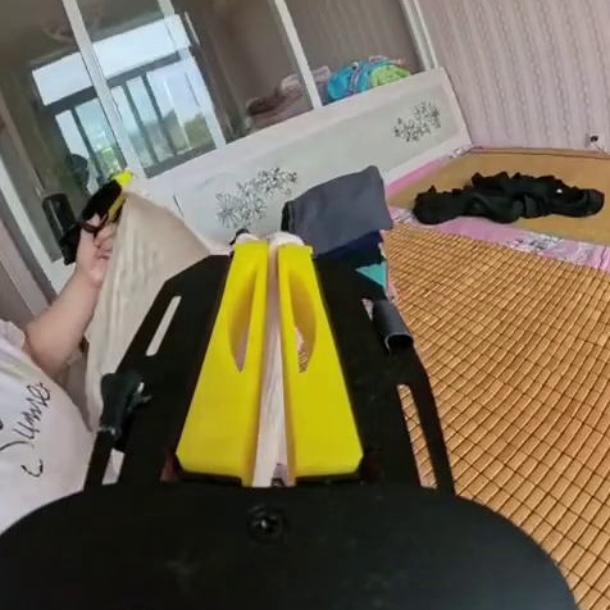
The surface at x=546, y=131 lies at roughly 155 cm from the camera.
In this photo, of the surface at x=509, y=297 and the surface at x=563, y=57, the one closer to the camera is the surface at x=509, y=297.
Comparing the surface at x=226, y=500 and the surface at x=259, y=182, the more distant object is the surface at x=259, y=182.
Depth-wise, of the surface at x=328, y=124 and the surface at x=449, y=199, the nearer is the surface at x=449, y=199.
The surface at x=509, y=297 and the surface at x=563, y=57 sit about 143 cm from each other.
